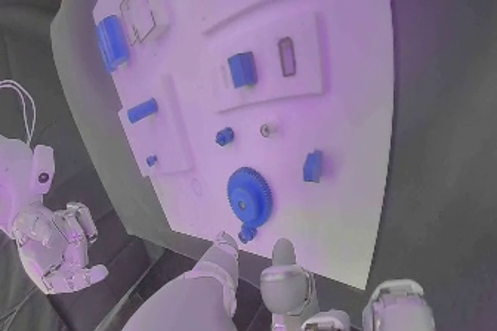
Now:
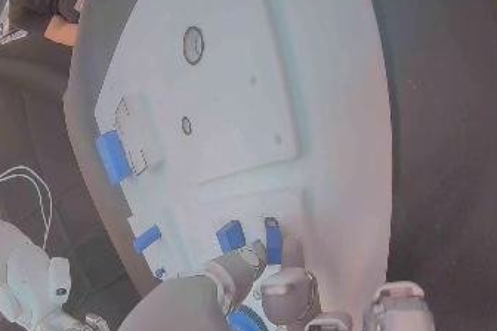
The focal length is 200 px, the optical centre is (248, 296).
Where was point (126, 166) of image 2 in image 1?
[127, 44]
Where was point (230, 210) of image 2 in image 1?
[242, 46]
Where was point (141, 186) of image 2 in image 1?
[139, 65]
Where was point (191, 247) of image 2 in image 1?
[191, 113]
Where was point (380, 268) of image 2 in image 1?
[389, 80]
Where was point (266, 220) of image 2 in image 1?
[281, 43]
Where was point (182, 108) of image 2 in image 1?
out of view
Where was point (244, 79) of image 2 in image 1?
out of view
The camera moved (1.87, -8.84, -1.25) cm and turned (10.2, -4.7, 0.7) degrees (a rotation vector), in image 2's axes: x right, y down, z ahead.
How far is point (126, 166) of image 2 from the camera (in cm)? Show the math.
Same point in image 1: (127, 44)
Lens distortion: too large to triangulate
Depth by eye ~ 23.2 cm
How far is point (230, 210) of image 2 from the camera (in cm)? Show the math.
Same point in image 1: (242, 46)
Lens distortion: too large to triangulate
Depth by eye ~ 15.9 cm
